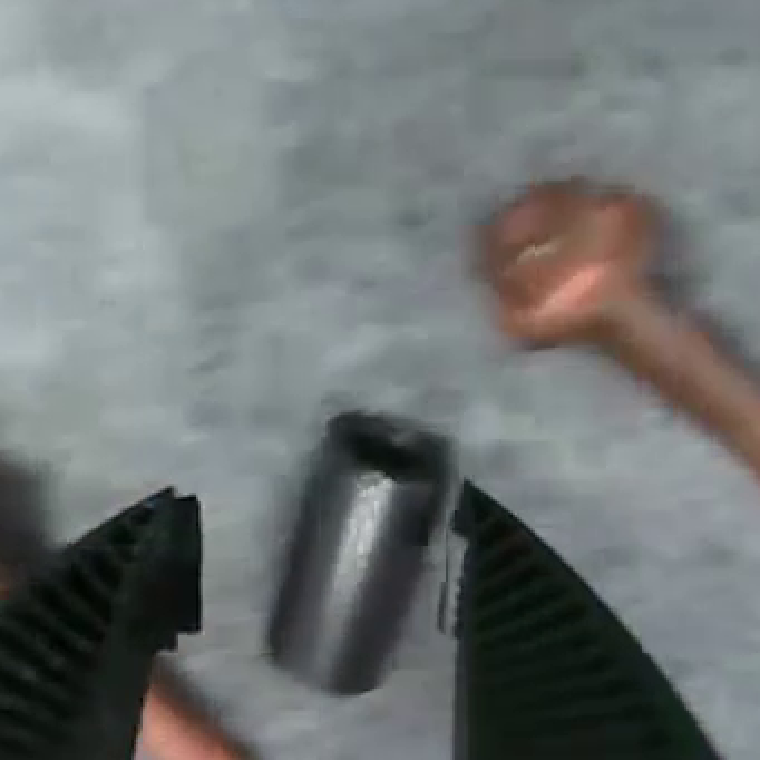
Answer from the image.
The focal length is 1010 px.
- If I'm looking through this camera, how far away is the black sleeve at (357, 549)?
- 12.2 cm
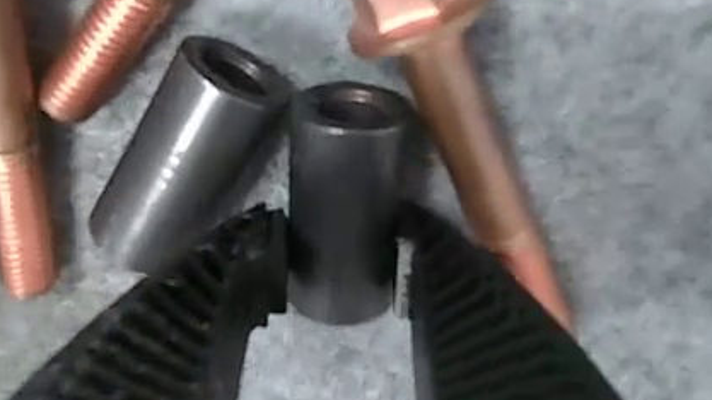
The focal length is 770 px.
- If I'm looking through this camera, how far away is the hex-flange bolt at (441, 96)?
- 11.0 cm
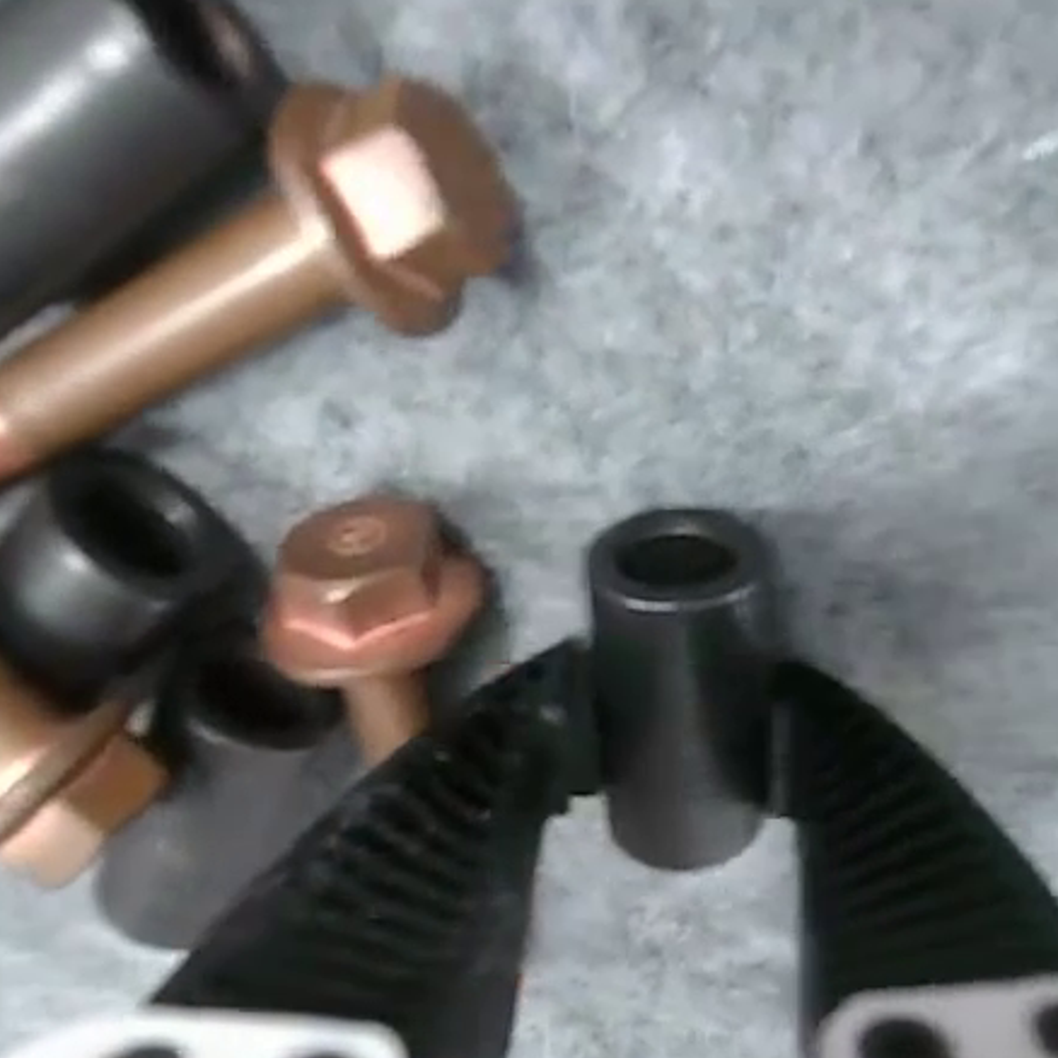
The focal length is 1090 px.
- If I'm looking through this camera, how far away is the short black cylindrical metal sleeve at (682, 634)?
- 10.4 cm
